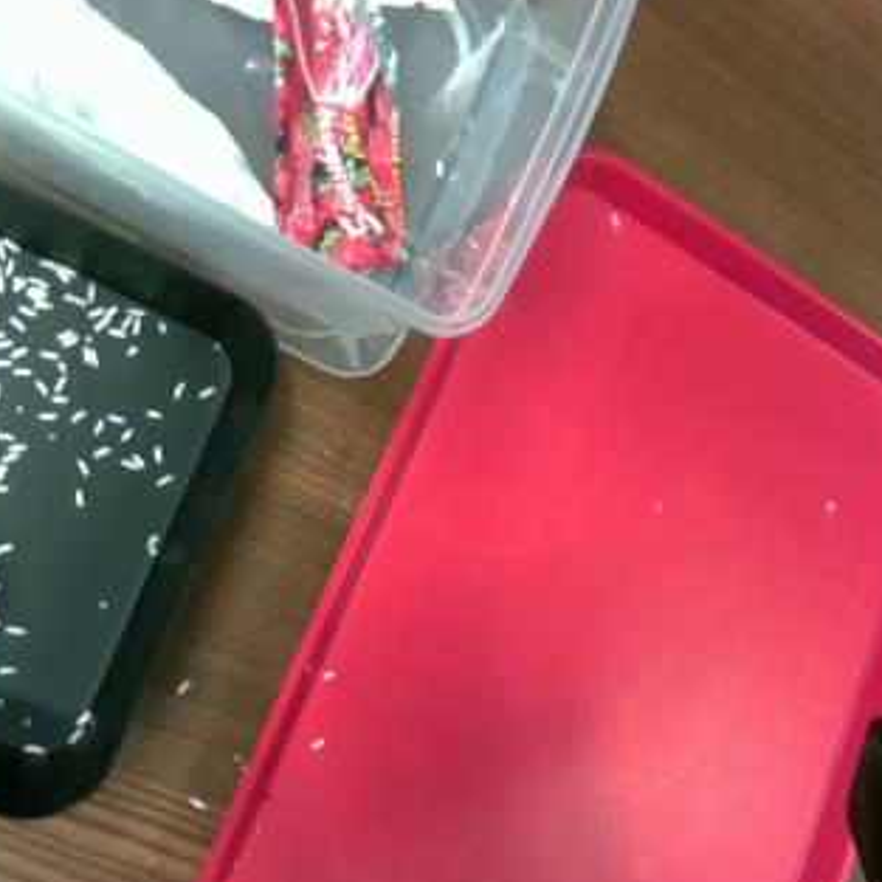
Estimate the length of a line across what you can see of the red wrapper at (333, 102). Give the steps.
True span ≈ 4.6 cm
Endpoints: (276, 103), (391, 101)
Span in the image = √((391 - 276)² + (103 - 101)²) = 115 px
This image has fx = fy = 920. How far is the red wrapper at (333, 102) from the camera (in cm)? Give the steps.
Depth = focal length · true span / span in the image = 920 · 4.6 / 115 = 36.8 cm
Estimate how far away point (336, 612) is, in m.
0.368
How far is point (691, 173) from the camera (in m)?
0.438
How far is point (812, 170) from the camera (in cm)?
46.6
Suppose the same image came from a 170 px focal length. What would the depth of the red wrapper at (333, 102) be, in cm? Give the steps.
Depth = focal length · true span / span in the image = 170 · 4.6 / 115 = 6.8 cm
